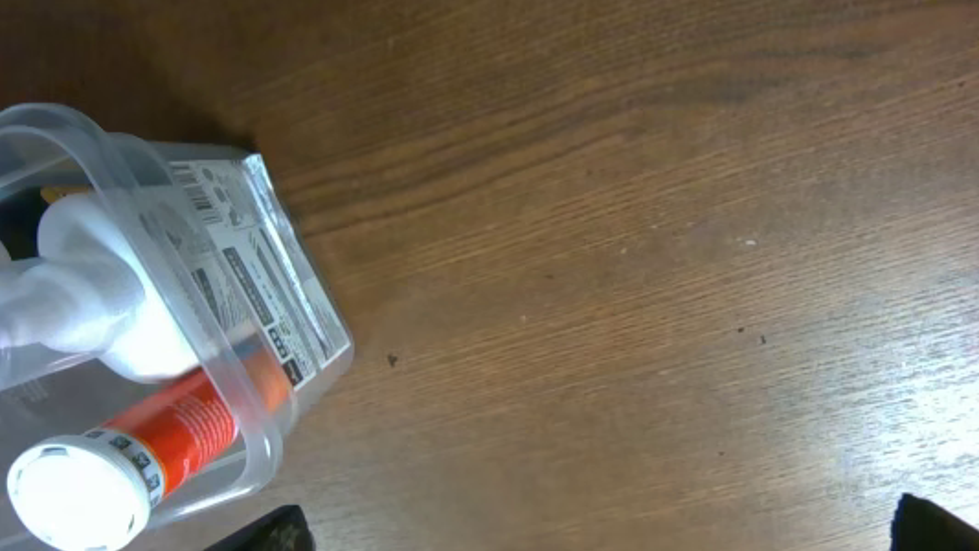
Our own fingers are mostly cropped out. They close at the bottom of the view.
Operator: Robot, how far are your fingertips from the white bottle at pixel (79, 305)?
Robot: It measures 161 mm.
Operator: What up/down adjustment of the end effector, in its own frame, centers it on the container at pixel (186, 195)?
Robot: The container at pixel (186, 195) is 26 mm up.
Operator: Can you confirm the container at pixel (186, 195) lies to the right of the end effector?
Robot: no
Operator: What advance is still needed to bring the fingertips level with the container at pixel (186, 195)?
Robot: 128 mm or so.
